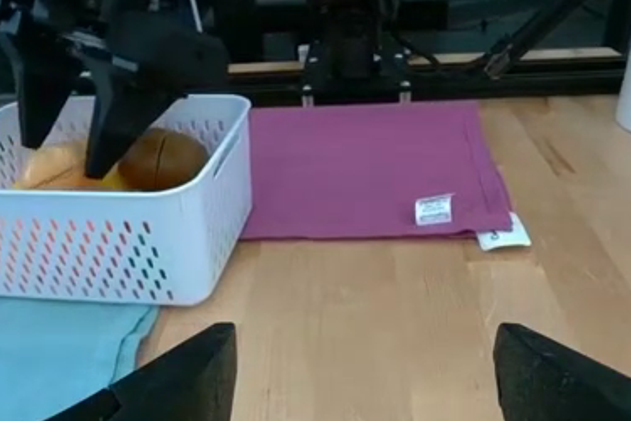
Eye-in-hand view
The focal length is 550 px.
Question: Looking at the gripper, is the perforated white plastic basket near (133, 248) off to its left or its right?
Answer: Left.

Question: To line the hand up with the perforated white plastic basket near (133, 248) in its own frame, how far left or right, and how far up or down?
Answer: Left by 4.5 inches, down by 1.8 inches.

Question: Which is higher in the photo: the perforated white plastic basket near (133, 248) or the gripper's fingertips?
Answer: The perforated white plastic basket near (133, 248).

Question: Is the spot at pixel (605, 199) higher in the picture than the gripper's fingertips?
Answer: Yes.

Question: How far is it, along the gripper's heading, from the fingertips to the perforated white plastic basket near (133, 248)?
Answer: 7.4 inches.

